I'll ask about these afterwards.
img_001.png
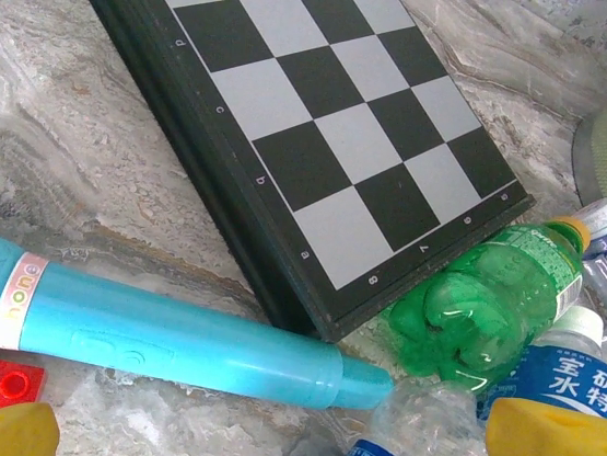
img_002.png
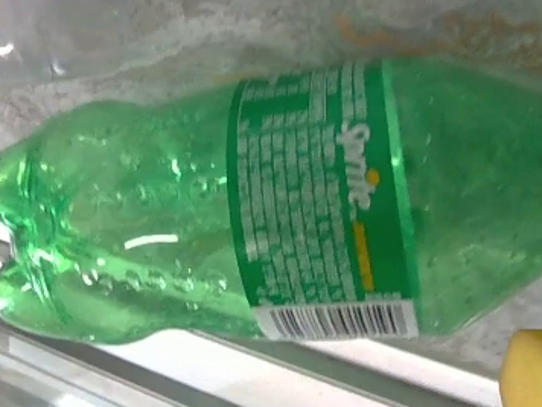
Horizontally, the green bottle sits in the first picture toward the right.
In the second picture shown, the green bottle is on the right.
